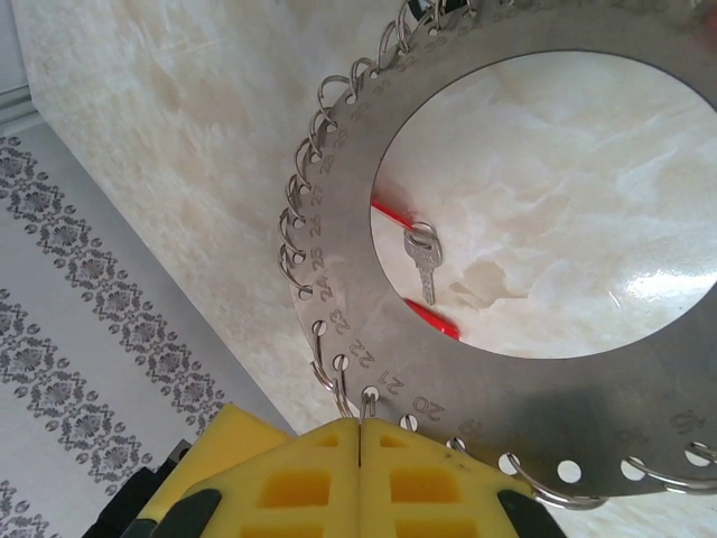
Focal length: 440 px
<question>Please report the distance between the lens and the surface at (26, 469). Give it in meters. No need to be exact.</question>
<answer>0.57</answer>
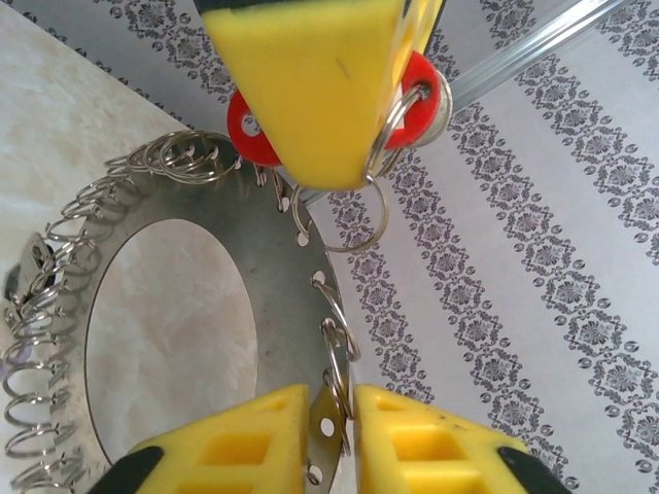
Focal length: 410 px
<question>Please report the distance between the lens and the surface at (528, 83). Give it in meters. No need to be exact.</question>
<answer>0.68</answer>
